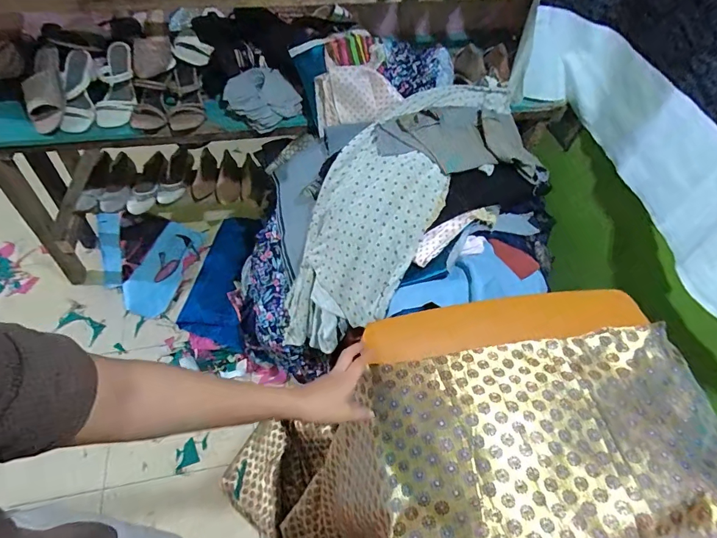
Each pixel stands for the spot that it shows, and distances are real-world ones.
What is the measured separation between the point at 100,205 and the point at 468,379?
126.3cm

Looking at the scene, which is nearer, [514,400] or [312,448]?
[514,400]

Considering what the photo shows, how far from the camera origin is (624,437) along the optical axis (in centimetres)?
50.7

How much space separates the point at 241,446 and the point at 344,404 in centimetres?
76.9

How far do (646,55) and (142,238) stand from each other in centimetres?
155.5

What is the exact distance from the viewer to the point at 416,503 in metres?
0.488

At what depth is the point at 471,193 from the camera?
0.967 meters

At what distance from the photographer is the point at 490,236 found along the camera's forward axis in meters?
0.892

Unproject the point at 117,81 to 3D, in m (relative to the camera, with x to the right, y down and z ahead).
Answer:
(-0.580, -0.452, 1.004)

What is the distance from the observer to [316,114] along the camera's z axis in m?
1.021

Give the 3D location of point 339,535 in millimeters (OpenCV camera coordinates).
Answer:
(-41, 584, 919)

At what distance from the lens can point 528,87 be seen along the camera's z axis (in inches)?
46.22

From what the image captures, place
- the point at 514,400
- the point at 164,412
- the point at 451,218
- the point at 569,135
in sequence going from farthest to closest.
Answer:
the point at 569,135 > the point at 451,218 > the point at 514,400 > the point at 164,412

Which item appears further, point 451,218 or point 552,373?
point 451,218

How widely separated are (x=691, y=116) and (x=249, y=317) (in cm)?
120.7

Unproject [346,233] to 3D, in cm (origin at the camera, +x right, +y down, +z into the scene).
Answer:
(-2.5, -7.4, 88.7)

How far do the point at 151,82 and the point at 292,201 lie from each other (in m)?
0.437

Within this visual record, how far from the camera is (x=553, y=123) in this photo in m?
1.214

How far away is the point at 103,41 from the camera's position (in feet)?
3.459

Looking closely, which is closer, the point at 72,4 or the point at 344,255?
the point at 344,255

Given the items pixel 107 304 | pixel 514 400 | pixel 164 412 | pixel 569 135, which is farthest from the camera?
pixel 107 304

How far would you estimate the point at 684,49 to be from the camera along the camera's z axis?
0.848 metres

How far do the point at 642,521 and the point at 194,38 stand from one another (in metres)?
1.298
